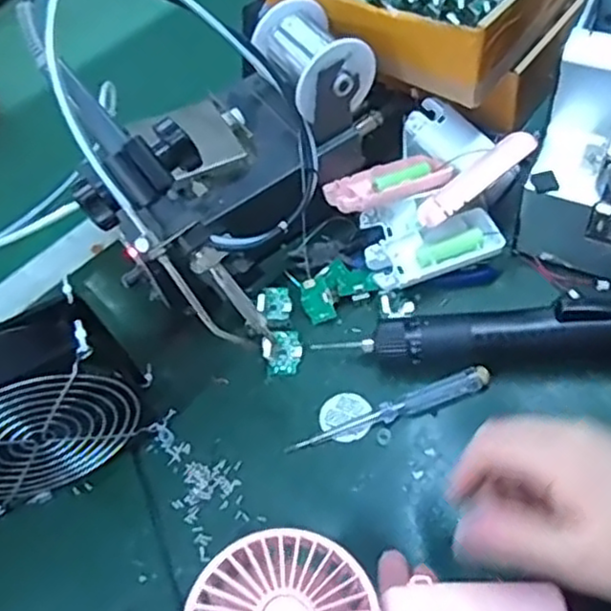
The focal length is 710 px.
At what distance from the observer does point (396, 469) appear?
0.44m

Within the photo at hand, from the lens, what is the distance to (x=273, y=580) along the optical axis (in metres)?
0.34

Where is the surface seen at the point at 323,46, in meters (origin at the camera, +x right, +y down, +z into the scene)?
(0.013, -0.176, 0.473)

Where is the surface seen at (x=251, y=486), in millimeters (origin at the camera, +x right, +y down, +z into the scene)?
(-32, 114, 460)

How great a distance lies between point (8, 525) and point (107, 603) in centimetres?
8.8

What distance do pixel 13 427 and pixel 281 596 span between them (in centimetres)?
19.0

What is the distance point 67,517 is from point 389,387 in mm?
222

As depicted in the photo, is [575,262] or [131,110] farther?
[131,110]

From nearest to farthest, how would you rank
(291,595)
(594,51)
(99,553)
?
(291,595) < (594,51) < (99,553)

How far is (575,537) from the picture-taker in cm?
32.5

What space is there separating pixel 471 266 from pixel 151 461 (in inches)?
10.13

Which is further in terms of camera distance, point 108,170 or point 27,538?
point 27,538

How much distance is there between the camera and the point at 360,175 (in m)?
0.54

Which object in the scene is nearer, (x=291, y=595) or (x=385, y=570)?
(x=291, y=595)

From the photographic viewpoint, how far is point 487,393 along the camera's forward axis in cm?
46.3

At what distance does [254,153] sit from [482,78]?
0.17 meters

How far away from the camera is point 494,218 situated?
508mm

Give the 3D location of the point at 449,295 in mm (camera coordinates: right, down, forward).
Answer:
(106, -7, 507)

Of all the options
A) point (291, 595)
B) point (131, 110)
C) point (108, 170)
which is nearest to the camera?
point (291, 595)

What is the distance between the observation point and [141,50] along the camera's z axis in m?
0.62

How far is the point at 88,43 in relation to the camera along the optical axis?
606 mm

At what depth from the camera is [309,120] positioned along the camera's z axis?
48.5cm

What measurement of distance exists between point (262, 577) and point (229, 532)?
0.11m
